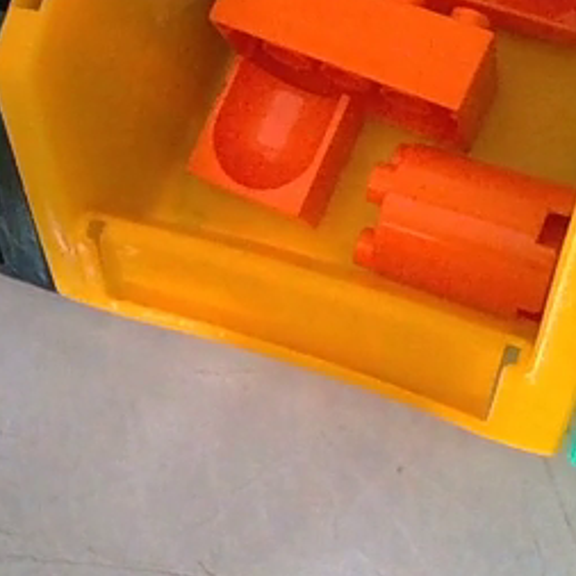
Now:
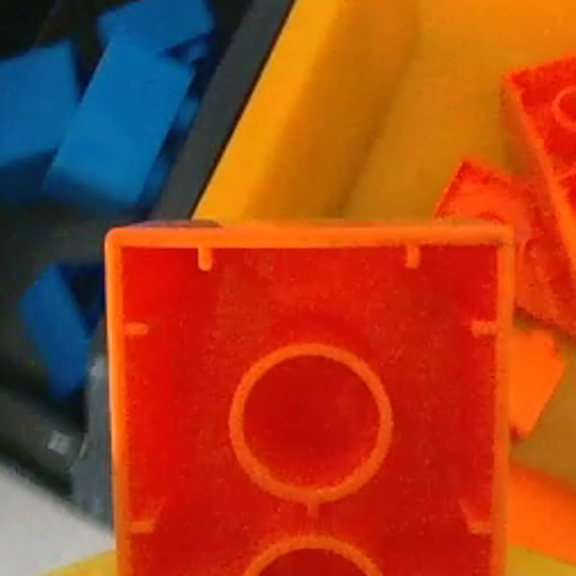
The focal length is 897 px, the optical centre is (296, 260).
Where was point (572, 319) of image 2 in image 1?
[508, 1]
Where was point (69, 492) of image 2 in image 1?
[4, 258]
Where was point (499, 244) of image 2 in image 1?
moved
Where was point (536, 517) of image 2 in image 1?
[473, 198]
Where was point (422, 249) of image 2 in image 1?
moved
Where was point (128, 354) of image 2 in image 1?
moved
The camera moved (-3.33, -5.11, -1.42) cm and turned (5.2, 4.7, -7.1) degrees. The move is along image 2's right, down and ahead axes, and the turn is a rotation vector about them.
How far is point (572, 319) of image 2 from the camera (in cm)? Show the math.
Same point in image 1: (508, 1)
Lens distortion: small
With the camera's turn undone = (508, 1) rotated by (-5.2, -4.7, 7.1) degrees = (452, 113)
Parallax in y = 113 − 319 = -206 px
Pixels from centre = 113 − 260 = -147 px
Depth = (focal length × move down − pixels from centre × move ahead) / parallax = (897 × (-5.11) − (-147) × (-1.42)) / (-206) = (-4583.67 − 208.74) / (-206) = -4792.41 / (-206) = 23.3 cm
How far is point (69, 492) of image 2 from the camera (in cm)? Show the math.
Same point in image 1: (4, 258)
Lens distortion: small
With the camera's turn undone = (4, 258) rotated by (-5.2, -4.7, 7.1) degrees = (-83, 299)
Parallax in y = 299 − 492 = -193 px
Pixels from centre = 299 − 260 = 39 px
Depth = (focal length × move down − pixels from centre × move ahead) / parallax = (897 × (-5.11) − 39 × (-1.42)) / (-193) = (-4583.67 − (-55.38)) / (-193) = -4528.29 / (-193) = 23.5 cm
